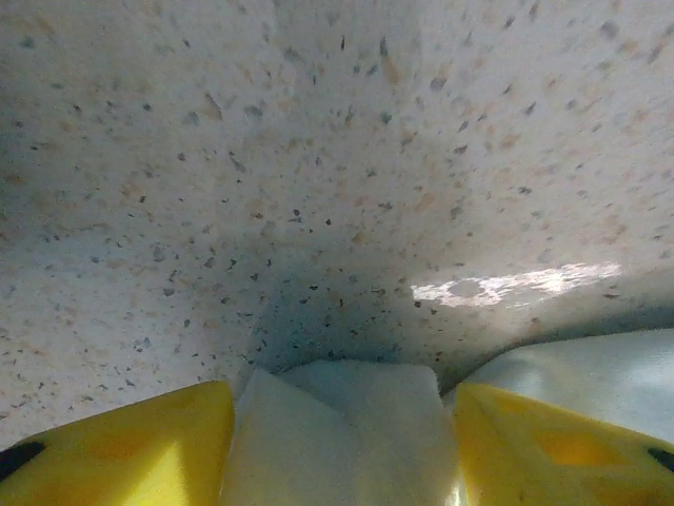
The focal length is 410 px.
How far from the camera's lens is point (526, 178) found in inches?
3.92

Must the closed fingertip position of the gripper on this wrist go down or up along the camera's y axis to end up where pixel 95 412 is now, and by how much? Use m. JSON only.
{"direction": "down", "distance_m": 0.020}

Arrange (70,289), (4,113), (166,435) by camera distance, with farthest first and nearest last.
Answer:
(70,289)
(4,113)
(166,435)

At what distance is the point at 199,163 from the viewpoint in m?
0.099

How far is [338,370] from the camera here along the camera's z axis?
11.7 centimetres

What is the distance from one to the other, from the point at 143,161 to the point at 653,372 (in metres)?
0.141

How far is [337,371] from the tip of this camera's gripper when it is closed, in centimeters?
2.4

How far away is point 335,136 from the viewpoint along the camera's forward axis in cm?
9.6

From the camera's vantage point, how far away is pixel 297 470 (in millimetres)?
82

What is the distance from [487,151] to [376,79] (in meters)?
0.031

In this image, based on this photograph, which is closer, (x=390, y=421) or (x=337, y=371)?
(x=390, y=421)

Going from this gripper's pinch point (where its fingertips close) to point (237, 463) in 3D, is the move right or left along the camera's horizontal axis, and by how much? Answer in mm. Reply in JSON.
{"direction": "left", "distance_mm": 22}

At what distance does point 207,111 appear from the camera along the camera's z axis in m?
0.093

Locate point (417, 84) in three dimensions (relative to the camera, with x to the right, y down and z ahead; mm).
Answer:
(18, -37, 90)

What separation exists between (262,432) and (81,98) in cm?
8.6

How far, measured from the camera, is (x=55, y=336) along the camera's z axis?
0.407 feet

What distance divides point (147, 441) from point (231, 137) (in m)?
0.065

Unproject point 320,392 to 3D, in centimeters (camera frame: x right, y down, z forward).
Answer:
(-0.4, 3.7, 10.7)

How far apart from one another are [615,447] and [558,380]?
50mm

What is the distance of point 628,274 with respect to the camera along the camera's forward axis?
0.111 metres

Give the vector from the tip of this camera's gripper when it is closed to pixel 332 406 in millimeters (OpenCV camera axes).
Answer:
(-2, 4, 7)

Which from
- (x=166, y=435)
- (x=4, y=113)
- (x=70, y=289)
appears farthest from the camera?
(x=70, y=289)

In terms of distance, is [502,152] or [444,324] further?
[444,324]

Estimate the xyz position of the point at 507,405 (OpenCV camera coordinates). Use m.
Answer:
(0.033, 0.029, 0.078)

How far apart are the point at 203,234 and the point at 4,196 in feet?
0.167

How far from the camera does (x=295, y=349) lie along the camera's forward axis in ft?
0.408
